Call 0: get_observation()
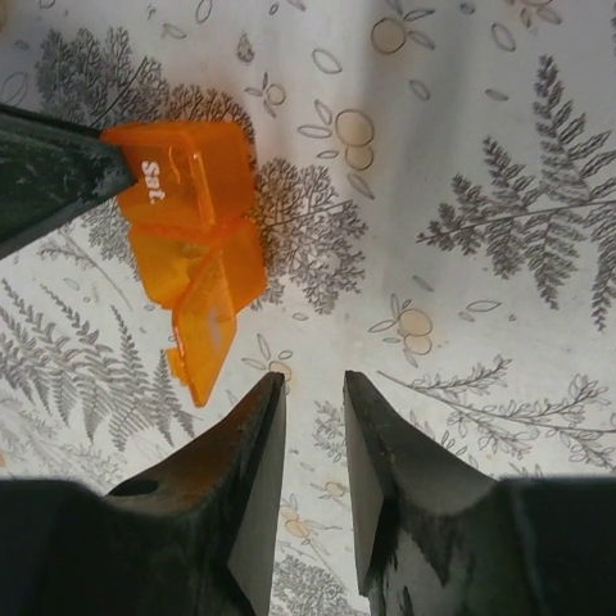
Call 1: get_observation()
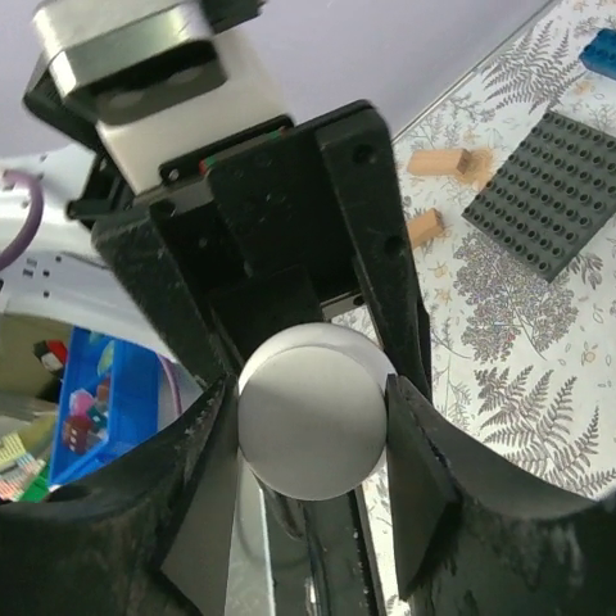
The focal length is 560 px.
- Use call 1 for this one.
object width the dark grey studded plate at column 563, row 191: 0.128 m
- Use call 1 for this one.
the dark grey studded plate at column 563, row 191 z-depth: 0.484 m
